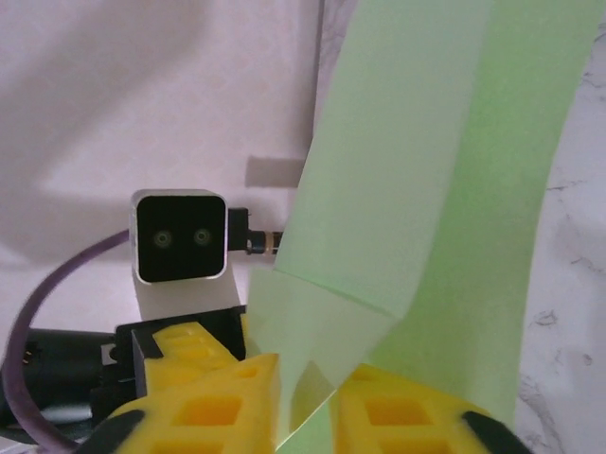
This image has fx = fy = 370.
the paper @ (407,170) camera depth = 5 inches.
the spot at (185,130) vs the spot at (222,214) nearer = The spot at (222,214).
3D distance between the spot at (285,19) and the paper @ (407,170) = 23 inches.
